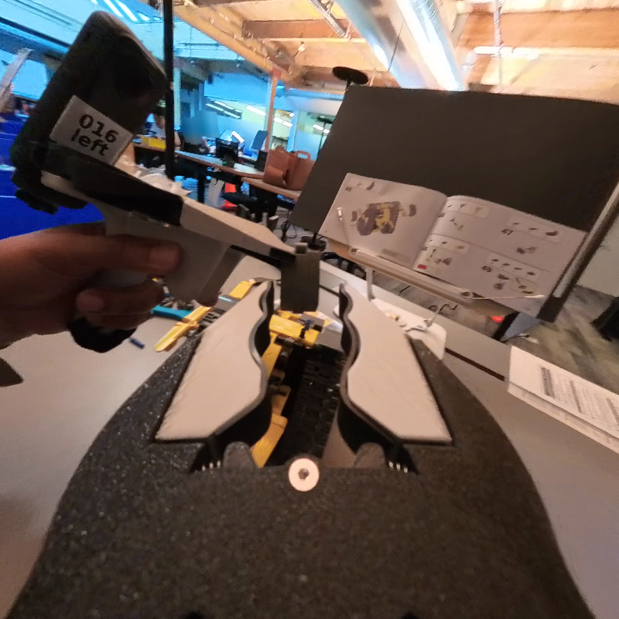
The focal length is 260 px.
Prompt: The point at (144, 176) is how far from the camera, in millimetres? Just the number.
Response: 781

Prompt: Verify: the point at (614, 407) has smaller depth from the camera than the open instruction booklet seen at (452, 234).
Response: Nope.

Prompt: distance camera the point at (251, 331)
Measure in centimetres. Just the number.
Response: 10

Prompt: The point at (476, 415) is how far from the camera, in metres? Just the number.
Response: 0.07

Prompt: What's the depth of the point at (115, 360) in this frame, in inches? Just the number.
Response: 12

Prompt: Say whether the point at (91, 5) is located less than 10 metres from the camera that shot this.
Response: Yep.

